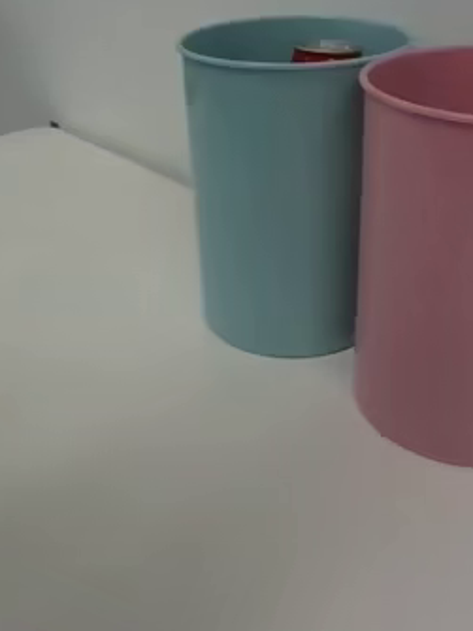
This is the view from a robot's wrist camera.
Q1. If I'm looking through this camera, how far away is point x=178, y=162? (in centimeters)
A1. Point x=178, y=162 sits about 87.7 cm away.

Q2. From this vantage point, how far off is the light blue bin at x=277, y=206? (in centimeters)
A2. About 50.0 cm.

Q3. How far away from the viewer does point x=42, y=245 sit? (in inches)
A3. 29.4 in.

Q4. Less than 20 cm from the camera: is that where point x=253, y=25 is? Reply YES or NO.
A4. NO

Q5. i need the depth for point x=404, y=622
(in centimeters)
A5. That's 37.1 cm.

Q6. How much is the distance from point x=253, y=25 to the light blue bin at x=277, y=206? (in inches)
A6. Looks like 6.8 in.

